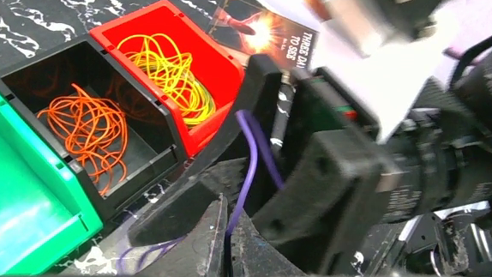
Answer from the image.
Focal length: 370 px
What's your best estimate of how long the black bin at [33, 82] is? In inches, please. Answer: approx. 7.2 inches
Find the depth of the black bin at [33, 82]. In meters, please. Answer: approx. 0.402 meters
